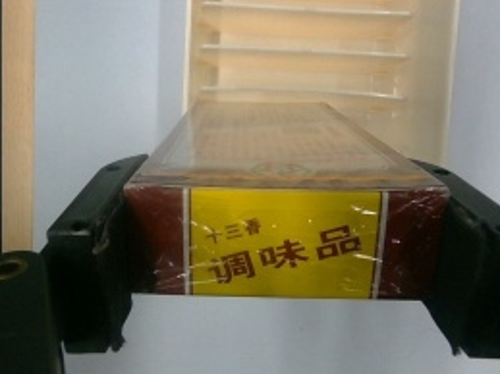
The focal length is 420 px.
Looking through the camera, the box located at <284, 211> is about 0.065 meters away.
The actual length of the yellow label located at <282, 241> is close to 0.030 meters.
